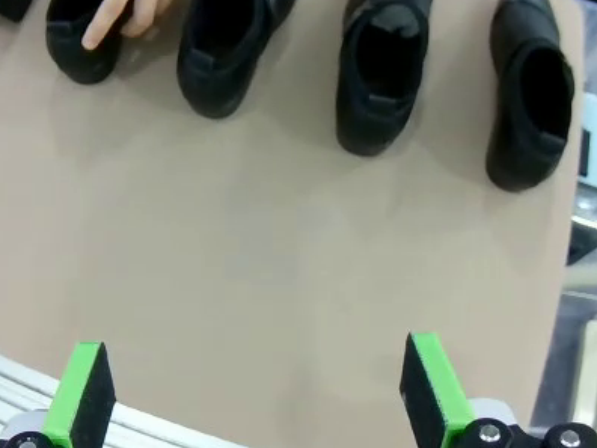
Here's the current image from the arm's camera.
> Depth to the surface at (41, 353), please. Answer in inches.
Along the camera's viewing axis, the surface at (41, 353) is 19.1 inches out.
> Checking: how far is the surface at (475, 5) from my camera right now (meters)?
In camera coordinates, the surface at (475, 5) has a depth of 0.592 meters.
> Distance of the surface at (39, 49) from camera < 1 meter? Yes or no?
Yes.
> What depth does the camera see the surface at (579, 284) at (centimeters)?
The z-distance from the camera to the surface at (579, 284) is 94.3 centimeters.
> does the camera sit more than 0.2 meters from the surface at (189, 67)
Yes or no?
Yes.
